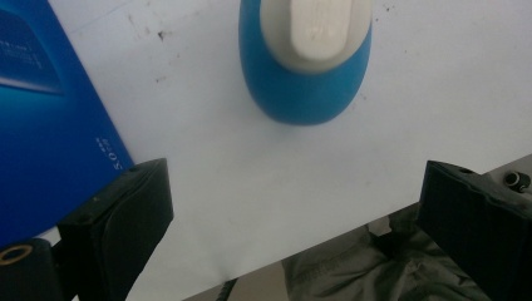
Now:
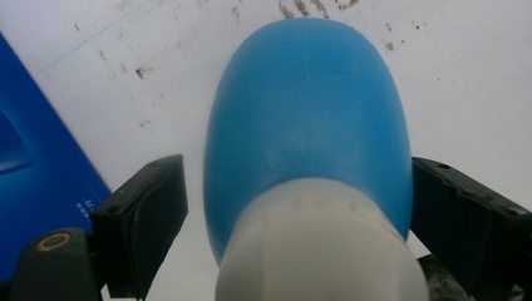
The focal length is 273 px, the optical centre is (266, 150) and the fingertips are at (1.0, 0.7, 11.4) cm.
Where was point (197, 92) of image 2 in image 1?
[209, 53]
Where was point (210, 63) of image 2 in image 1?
[221, 29]
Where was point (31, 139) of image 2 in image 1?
[63, 78]
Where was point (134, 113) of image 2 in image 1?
[152, 70]
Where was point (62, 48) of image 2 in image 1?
[96, 11]
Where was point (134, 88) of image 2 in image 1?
[155, 48]
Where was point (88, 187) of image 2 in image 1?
[104, 129]
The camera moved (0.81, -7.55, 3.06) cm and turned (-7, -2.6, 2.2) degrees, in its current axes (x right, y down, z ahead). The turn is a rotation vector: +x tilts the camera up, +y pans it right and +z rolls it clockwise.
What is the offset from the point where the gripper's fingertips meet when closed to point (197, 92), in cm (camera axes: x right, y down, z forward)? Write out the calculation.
In image 1: (209, 53)
Lens distortion: small
With the camera's turn undone = (209, 53) rotated by (7, 2.6, -2.2) degrees = (215, 17)
Shift in y = 17 - 92 = -75 px
Pixels from centre = 17 - 150 = -133 px
Depth = (focal length × move down - pixels from centre × move ahead) / shift = (273 × (-7.55) - (-133) × 3.06) / (-75) = (-2061.15 - (-406.98)) / (-75) = -1654.17 / (-75) = 22.1 cm
Right of the camera = (x - centre x) × depth / focal length = (197 - 266) × 22.1 / 273 = -5.6 cm
Down from the camera = (y - centre y) × depth / focal length = (92 - 150) × 22.1 / 273 = -4.7 cm
Offset = (right, down, depth) - fingertips = (-5.6, -4.7, 22.1) - (1.0, 0.7, 11.4) = (-6.6, -5.4, 10.7) cm
If I closed now, would that point be between the fingertips? no
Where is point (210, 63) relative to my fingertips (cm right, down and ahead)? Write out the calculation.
In image 1: (221, 29)
Lens distortion: small
With the camera's turn undone = (221, 29) rotated by (7, 2.6, -2.2) degrees = (226, -11)
Shift in y = -11 - 63 = -74 px
Pixels from centre = -11 - 150 = -161 px
Depth = (focal length × move down - pixels from centre × move ahead) / shift = (273 × (-7.55) - (-161) × 3.06) / (-74) = (-2061.15 - (-492.66)) / (-74) = -1568.49 / (-74) = 21.2 cm
Right of the camera = (x - centre x) × depth / focal length = (210 - 266) × 21.2 / 273 = -4.3 cm
Down from the camera = (y - centre y) × depth / focal length = (63 - 150) × 21.2 / 273 = -6.8 cm
Offset = (right, down, depth) - fingertips = (-4.3, -6.8, 21.2) - (1.0, 0.7, 11.4) = (-5.3, -7.5, 9.8) cm
If I closed now, would that point be between the fingertips? no
